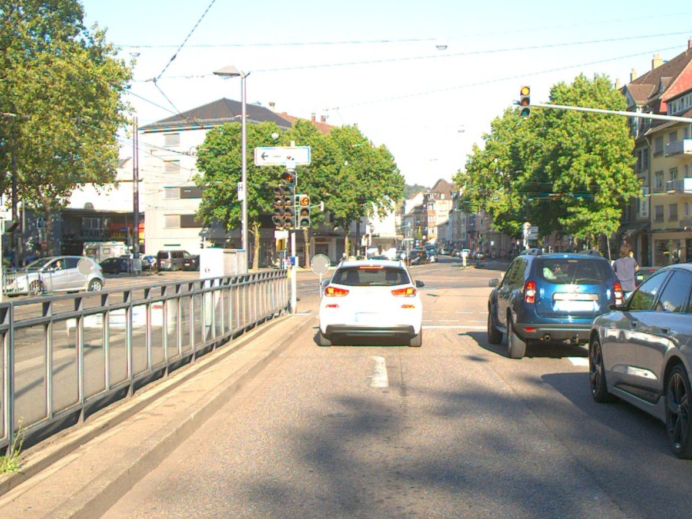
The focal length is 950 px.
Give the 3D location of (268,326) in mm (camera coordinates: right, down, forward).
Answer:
(-1465, 1213, 18132)

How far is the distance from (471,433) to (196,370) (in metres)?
4.05

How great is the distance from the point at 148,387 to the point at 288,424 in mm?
1686

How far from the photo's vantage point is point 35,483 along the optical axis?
19.7ft

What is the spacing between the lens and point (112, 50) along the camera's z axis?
5752 cm

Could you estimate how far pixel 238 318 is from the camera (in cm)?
1537

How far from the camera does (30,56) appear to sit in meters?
53.1

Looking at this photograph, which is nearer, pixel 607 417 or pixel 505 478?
pixel 505 478

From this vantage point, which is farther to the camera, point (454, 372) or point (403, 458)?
point (454, 372)

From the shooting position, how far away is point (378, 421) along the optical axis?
29.2 ft

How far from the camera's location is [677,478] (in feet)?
21.6

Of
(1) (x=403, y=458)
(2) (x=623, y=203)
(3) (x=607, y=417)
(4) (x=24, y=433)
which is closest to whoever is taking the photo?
(4) (x=24, y=433)

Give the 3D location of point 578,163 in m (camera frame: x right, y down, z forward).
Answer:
(18.03, -7.12, 72.67)

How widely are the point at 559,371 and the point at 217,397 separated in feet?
17.9

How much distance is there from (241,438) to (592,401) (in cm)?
406

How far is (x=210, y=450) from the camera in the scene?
7.63 m

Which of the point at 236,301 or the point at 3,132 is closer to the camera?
the point at 236,301

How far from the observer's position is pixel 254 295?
56.8 ft

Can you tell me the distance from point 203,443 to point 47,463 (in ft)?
5.95

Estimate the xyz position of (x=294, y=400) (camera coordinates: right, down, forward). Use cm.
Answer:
(-56, 146, 1033)

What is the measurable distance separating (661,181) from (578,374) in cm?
6958

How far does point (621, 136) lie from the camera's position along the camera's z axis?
235 feet

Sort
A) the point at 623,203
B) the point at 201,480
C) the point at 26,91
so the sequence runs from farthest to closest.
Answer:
the point at 623,203, the point at 26,91, the point at 201,480
